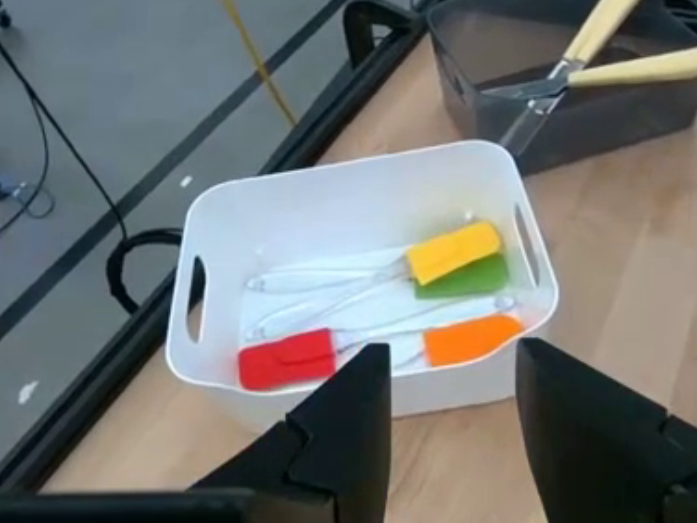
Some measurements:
I'd like the distance from the camera to the point at 188,123.
1: 376 cm
2: 206 cm
Answer: 2: 206 cm
Depth estimate for the point at 178,115, please.
1: 210 cm
2: 120 cm
Answer: 1: 210 cm
How far away does the point at 430,488 sit from the point where this was shot?
1: 21 cm
2: 32 cm
3: 14 cm
Answer: 2: 32 cm
Kindly provide the distance between the point at 191,151 and the point at 666,206.
1: 174 cm
2: 42 cm
3: 85 cm
4: 355 cm
Answer: 1: 174 cm
Ranking the point at 245,60 and the point at 191,151 by distance from the camera, which comes out farther?
1: the point at 245,60
2: the point at 191,151
Answer: 1: the point at 245,60
how far away is the point at 188,123 from the point at 178,115
1: 4 cm
2: 7 cm
Answer: 2: 7 cm
Determine whether the point at 690,253 is located at a distance greater than 90 cm from the camera.
1: Yes
2: No
Answer: 2: No
Distance of the point at 430,488 relative to the point at 690,253?
1: 23 cm
2: 14 cm
Answer: 1: 23 cm
